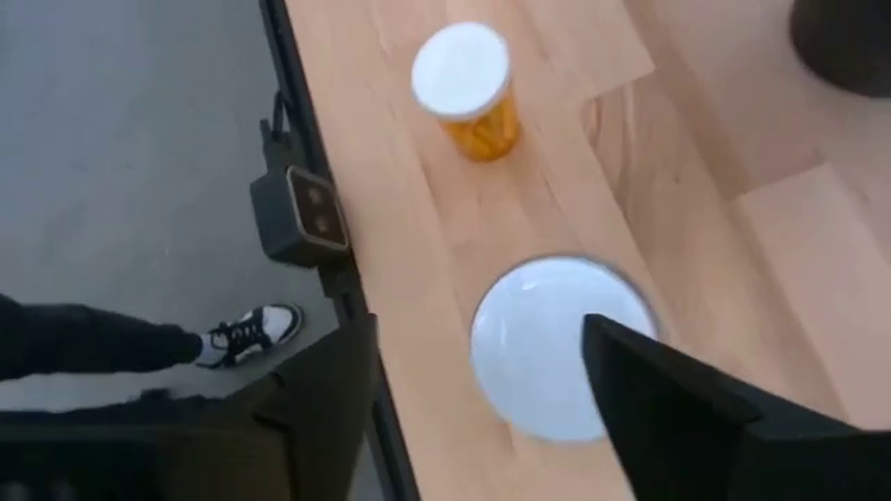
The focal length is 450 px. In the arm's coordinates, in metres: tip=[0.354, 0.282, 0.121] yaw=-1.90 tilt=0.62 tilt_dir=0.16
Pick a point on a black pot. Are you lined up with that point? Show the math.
Black pot: pixel (840, 27)
Spot straight below the gripper: (503, 330)
Error right in the image ≈ 0.126 m
Error up in the image ≈ 0.123 m
Image right, in the arm's axes = (cos(yaw), sin(yaw)) = (cos(-1.90), sin(-1.90)) = (-0.323, -0.946)
Image up, in the arm's axes = (-sin(yaw), cos(yaw)) = (0.946, -0.323)
Move = error right · image right + error up · image up = 0.126 · (-0.323, -0.946) + 0.123 · (0.946, -0.323) = (0.076, -0.159) m
Target = tip + move = (0.354, 0.282) + (0.076, -0.159) = (0.430, 0.123) m
Length of the move = √(0.076² + (-0.159)²) = 0.176 m
Lined up (within 0.02 m)? 0.176 ≥ 0.02, so no
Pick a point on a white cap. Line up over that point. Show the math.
White cap: pixel (462, 60)
Spot straight below the gripper: (503, 330)
Error right in the image ≈ -0.025 m
Error up in the image ≈ 0.118 m
Image right, in the arm's axes = (cos(yaw), sin(yaw)) = (cos(-1.90), sin(-1.90)) = (-0.323, -0.946)
Image up, in the arm's axes = (-sin(yaw), cos(yaw)) = (0.946, -0.323)
Move = error right · image right + error up · image up = -0.025 · (-0.323, -0.946) + 0.118 · (0.946, -0.323) = (0.120, -0.014) m
Target = tip + move = (0.354, 0.282) + (0.120, -0.014) = (0.474, 0.268) m
Length of the move = √(0.120² + (-0.014)²) = 0.121 m
Already lined up (within 0.02 m)? 0.121 ≥ 0.02, so no
